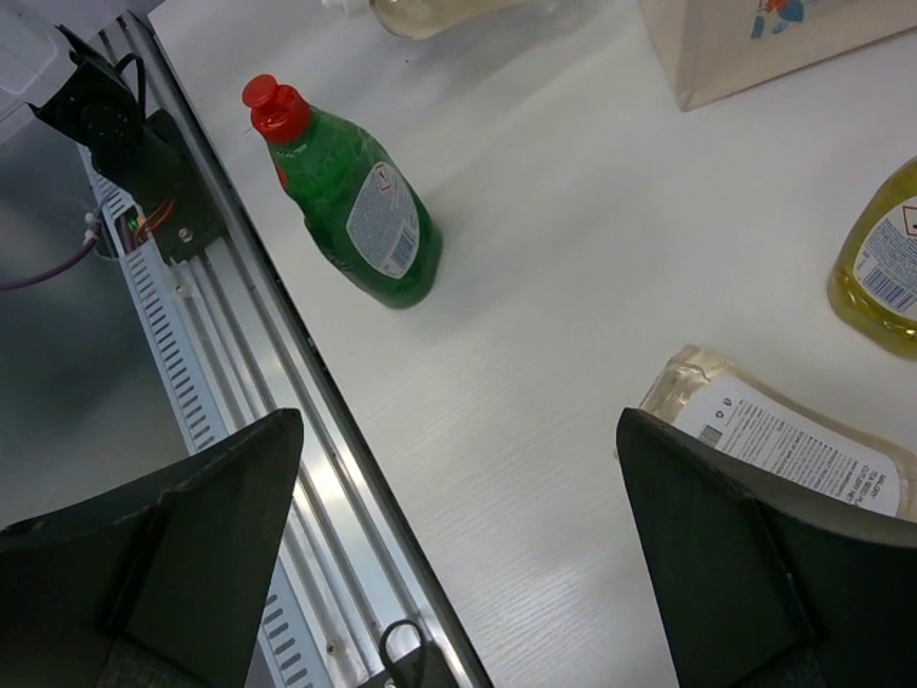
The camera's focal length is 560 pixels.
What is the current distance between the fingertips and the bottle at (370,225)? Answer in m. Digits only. 0.248
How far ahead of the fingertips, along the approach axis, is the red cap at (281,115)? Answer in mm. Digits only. 200
